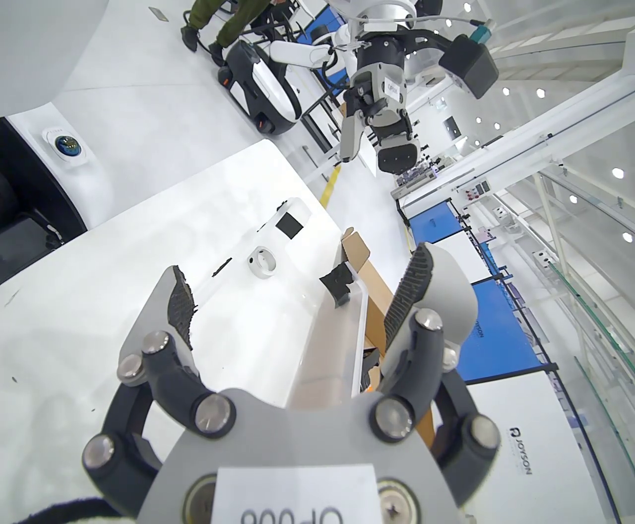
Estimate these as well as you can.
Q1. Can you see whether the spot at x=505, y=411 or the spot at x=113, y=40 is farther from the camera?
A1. the spot at x=505, y=411

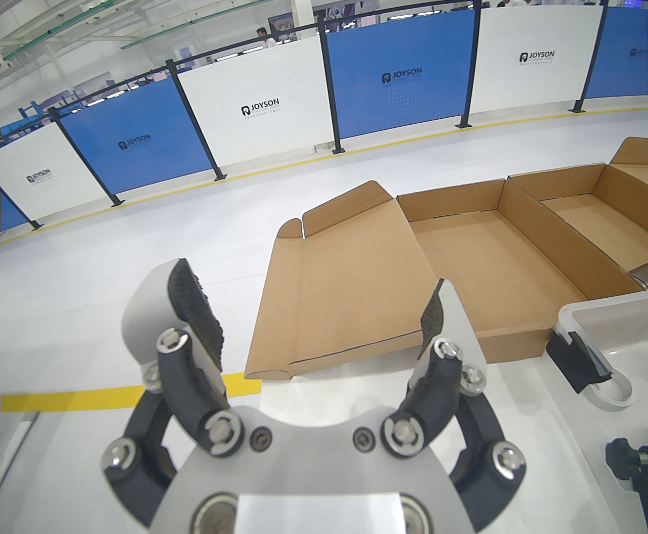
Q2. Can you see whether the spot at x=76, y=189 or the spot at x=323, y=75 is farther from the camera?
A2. the spot at x=76, y=189

